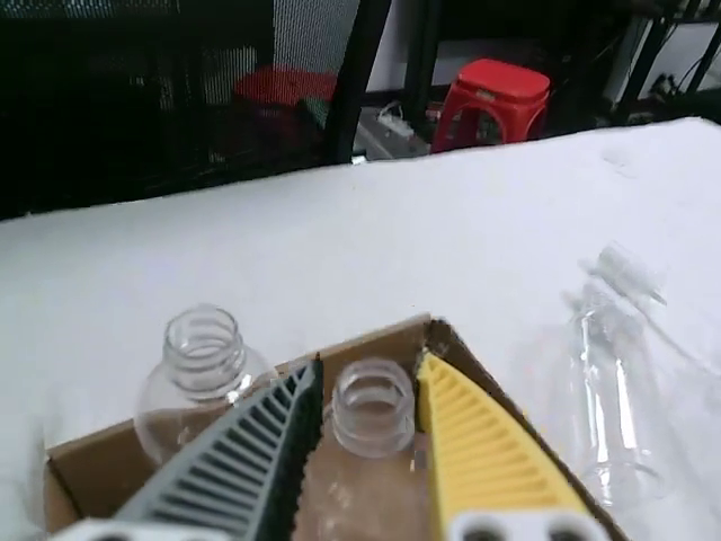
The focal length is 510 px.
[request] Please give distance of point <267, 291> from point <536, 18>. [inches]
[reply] 87.0 inches
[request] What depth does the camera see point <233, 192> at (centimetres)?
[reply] 34.9 centimetres
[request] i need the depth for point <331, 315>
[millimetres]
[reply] 285 millimetres
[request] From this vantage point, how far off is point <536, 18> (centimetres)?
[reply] 208.2 centimetres
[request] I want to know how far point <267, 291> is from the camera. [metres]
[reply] 0.291 metres
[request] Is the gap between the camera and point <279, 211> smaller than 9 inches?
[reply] no
